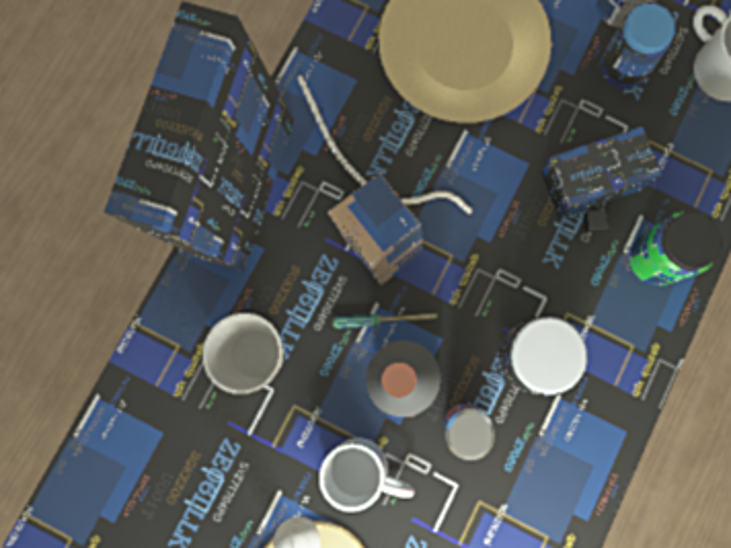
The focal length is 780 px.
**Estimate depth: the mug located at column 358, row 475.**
~38.5 inches.

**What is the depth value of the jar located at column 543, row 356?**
~33.5 inches.

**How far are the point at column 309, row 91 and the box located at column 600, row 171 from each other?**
~15.6 inches.

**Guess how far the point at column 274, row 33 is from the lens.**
~67.7 inches.

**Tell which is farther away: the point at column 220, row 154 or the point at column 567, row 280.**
The point at column 567, row 280.

